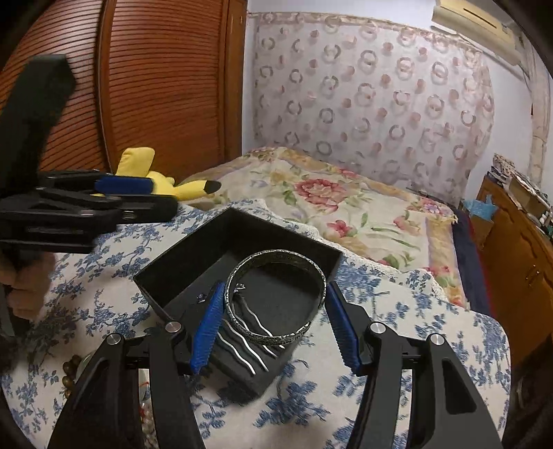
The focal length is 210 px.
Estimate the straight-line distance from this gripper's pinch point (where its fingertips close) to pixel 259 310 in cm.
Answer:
6.6

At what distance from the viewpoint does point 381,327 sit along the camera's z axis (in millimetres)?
72

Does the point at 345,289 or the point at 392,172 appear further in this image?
the point at 392,172

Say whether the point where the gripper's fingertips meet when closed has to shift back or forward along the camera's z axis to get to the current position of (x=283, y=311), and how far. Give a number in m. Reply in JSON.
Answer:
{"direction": "forward", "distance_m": 0.054}

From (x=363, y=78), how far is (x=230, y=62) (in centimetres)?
113.7

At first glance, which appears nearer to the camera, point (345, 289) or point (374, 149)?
point (345, 289)

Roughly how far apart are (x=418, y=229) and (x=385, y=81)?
4.450 feet

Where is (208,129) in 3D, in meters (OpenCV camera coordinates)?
(-0.381, -0.592, 1.070)

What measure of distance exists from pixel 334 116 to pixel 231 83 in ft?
3.306

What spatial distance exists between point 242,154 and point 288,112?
0.681 m

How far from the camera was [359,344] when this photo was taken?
0.222 feet

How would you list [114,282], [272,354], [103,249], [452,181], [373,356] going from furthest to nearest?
[452,181]
[103,249]
[114,282]
[272,354]
[373,356]

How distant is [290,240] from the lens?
198 mm

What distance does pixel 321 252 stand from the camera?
0.606ft

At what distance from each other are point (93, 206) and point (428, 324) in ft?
0.972

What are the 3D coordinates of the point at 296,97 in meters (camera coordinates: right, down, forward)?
(0.196, -1.267, 1.701)

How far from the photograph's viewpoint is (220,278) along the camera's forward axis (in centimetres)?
22.0

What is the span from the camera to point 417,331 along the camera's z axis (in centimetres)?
16.7

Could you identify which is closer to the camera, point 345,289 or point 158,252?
point 345,289

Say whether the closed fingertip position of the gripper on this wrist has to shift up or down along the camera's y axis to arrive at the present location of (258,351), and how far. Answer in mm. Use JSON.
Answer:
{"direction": "down", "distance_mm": 57}

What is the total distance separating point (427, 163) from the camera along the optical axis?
4.778 ft

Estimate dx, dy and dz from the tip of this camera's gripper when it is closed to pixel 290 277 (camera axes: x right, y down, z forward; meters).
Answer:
(0.014, 0.009, 0.087)

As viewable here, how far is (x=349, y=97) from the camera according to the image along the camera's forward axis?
149.8 cm

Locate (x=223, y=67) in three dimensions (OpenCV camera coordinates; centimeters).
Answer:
(-29.4, -94.5, 91.7)

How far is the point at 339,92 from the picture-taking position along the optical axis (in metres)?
1.506

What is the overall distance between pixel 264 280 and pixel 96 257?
0.251 metres

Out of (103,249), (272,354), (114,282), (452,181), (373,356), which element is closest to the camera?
(373,356)
